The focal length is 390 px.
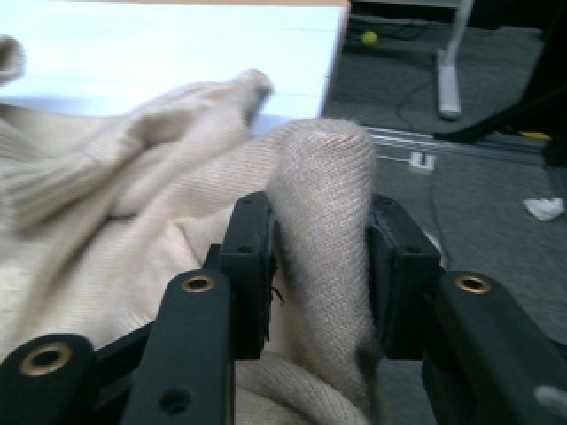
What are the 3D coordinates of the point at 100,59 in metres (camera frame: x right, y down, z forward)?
(-0.151, -0.126, 0.315)

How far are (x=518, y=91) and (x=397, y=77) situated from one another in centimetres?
45.2

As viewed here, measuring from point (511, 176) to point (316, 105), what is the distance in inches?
43.82

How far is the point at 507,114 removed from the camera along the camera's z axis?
1143 mm

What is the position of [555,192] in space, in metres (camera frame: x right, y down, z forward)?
(0.787, -0.059, 1.108)

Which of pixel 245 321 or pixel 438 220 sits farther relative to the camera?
pixel 438 220

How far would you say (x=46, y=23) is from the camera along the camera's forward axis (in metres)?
0.37

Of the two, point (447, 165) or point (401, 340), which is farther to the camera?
point (447, 165)

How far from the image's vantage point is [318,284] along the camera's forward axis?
89 mm

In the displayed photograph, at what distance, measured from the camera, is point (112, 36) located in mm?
342

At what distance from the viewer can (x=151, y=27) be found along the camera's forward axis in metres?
0.35

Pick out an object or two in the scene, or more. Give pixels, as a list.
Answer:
- sweater (325, 177)

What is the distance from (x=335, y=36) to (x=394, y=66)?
141.1cm

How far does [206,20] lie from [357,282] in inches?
13.54

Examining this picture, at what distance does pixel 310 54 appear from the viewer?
0.30 metres

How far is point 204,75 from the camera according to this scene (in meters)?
0.29

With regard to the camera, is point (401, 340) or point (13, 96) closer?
point (401, 340)

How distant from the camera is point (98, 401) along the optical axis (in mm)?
57
